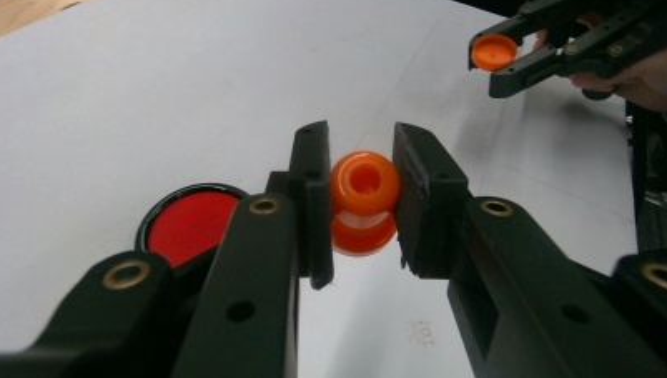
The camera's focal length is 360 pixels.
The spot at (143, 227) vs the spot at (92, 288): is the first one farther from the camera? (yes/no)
yes
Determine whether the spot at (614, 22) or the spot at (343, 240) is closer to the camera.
the spot at (343, 240)
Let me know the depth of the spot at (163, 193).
approximately 0.219 m
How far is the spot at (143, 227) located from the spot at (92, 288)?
approximately 0.152 m
